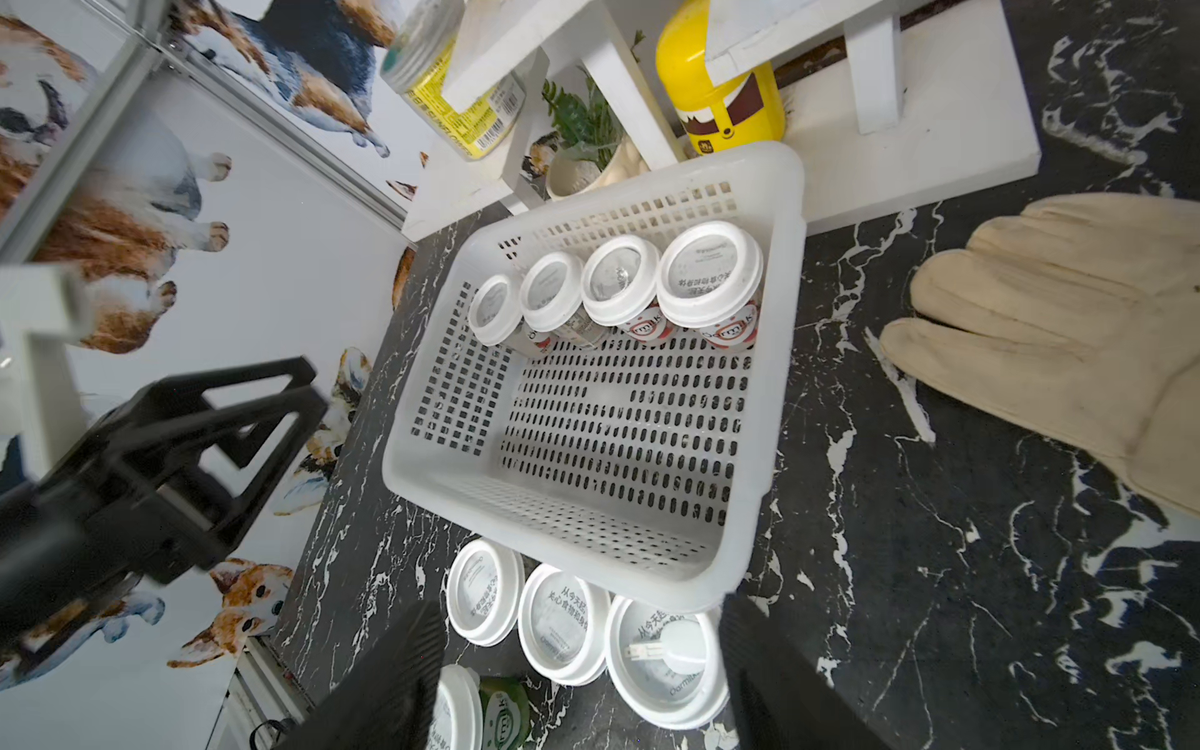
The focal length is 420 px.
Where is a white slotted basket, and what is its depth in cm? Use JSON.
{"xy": [602, 459], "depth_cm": 37.7}
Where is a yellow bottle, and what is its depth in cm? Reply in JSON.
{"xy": [731, 113], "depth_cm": 32.4}
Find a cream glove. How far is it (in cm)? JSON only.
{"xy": [1069, 292], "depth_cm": 22.4}
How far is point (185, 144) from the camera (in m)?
0.624
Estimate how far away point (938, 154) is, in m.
0.285
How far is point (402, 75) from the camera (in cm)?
32.0
